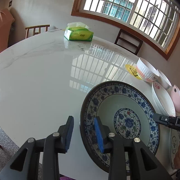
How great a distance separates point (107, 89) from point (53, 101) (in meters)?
0.110

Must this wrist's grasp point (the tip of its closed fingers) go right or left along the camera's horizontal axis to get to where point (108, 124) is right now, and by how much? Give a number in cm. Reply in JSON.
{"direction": "right", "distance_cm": 4.4}

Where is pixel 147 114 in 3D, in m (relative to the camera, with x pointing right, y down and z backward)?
(0.150, 0.059, -0.175)

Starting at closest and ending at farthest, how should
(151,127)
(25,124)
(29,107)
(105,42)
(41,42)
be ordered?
(25,124) < (29,107) < (151,127) < (41,42) < (105,42)

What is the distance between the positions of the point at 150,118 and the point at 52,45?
1.368ft

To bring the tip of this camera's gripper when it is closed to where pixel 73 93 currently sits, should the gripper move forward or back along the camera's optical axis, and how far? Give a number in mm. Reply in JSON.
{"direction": "forward", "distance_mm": 40}

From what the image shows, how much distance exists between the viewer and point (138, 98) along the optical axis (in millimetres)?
196

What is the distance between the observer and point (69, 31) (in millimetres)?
352

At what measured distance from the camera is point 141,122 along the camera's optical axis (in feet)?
0.528

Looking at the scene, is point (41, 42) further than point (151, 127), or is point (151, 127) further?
point (41, 42)

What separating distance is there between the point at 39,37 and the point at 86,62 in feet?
1.160

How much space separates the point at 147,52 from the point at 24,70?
1.320 meters

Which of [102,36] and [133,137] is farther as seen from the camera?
[102,36]

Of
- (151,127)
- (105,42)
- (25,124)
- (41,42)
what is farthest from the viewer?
(105,42)

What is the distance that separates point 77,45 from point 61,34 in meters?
0.208

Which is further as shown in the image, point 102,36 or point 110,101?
point 102,36

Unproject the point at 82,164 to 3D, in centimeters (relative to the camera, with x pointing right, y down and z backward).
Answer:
(-0.8, 10.8, -8.7)

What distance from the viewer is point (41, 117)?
11.8 cm

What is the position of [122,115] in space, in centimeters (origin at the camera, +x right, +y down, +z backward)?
(6.6, 5.2, -15.9)

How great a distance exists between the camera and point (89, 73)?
225 millimetres

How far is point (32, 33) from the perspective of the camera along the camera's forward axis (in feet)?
3.136

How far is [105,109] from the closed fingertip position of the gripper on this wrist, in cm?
4.9

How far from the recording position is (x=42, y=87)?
0.155m

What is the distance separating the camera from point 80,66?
23.2cm

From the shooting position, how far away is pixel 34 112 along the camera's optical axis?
11.9 centimetres

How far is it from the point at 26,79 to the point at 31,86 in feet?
0.088

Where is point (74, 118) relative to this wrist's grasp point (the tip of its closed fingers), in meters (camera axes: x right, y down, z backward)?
(-0.016, 0.004, -0.007)
